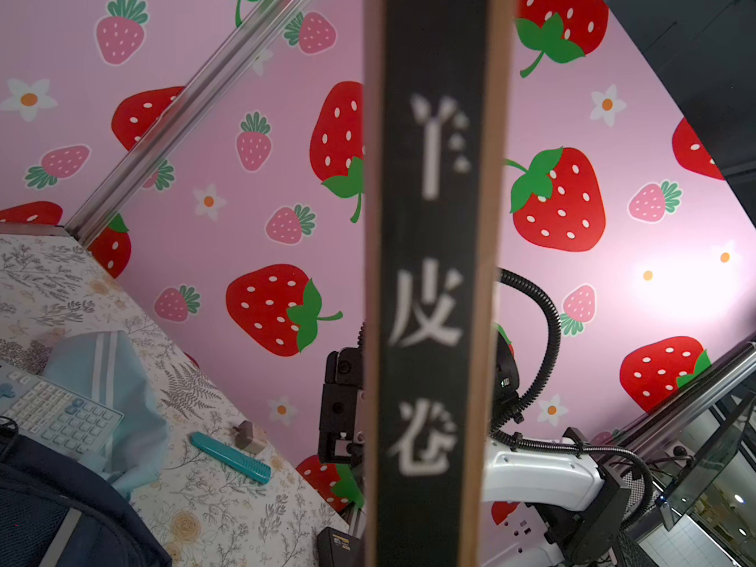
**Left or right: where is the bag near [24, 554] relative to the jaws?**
It's left for the bag near [24, 554].

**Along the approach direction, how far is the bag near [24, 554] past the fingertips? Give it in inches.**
Approximately 4.5 inches.

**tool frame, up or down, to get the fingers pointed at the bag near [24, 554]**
You'd move down.

